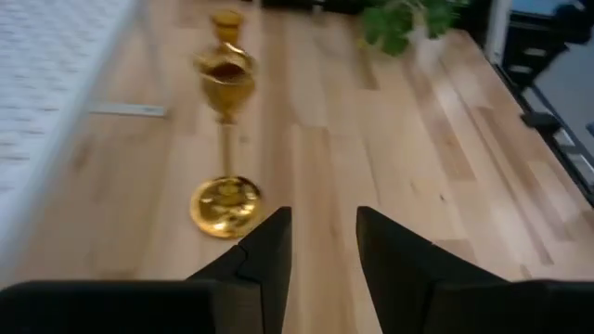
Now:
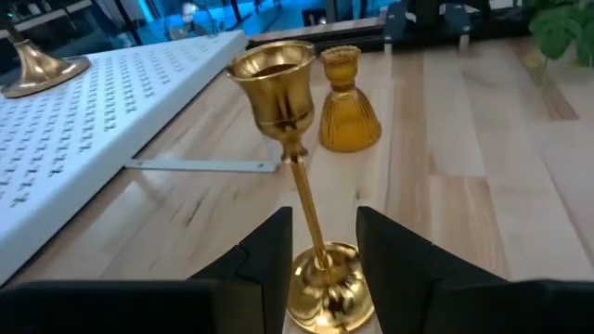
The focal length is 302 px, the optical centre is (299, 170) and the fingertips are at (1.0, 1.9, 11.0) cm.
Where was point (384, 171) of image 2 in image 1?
[260, 120]
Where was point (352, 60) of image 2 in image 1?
[236, 24]
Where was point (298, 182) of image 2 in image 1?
[225, 141]
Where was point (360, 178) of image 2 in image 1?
[242, 125]
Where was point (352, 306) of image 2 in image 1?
[245, 221]
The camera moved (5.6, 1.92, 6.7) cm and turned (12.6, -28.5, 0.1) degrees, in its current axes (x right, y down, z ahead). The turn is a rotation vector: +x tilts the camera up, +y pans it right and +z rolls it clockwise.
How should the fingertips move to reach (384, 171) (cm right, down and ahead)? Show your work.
Same point in image 1: (260, 120)
Lens distortion: small
Without the rotation = (260, 120) rotated by (-12.6, 28.5, -0.1) degrees = (416, 187)
Shift in x = 416 − 384 = 32 px
Pixels from centre = 416 − 299 = 117 px
Depth = (focal length × move right − pixels from centre × move ahead) / shift = (302 × 5.6 − 117 × 6.7) / 32 = (1691.2 − 783.9) / 32 = 907.3 / 32 = 28.4 cm
Right of the camera ≈ 8.1 cm
Down from the camera ≈ 0.0 cm
Offset = (right, down, depth) − fingertips = (8.1, 0.0, 28.4) − (1.0, 1.9, 11.0) = (7.1, -1.9, 17.4) cm
Between the fingers? no
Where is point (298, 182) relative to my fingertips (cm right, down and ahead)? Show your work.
Same point in image 1: (225, 141)
Lens distortion: small
Without the rotation = (225, 141) rotated by (-12.6, 28.5, -0.1) degrees = (379, 209)
Shift in x = 379 − 298 = 81 px
Pixels from centre = 379 − 299 = 80 px
Depth = (focal length × move right − pixels from centre × move ahead) / shift = (302 × 5.6 − 80 × 6.7) / 81 = (1691.2 − 536) / 81 = 1155.2 / 81 = 14.3 cm
Right of the camera = (x − centre x) × depth / focal length = (298 − 299) × 14.3 / 302 = 0.0 cm
Down from the camera = (y − centre y) × depth / focal length = (182 − 170) × 14.3 / 302 = 0.6 cm
Offset = (right, down, depth) − fingertips = (0.0, 0.6, 14.3) − (1.0, 1.9, 11.0) = (-1.0, -1.3, 3.3) cm
Between the fingers? no
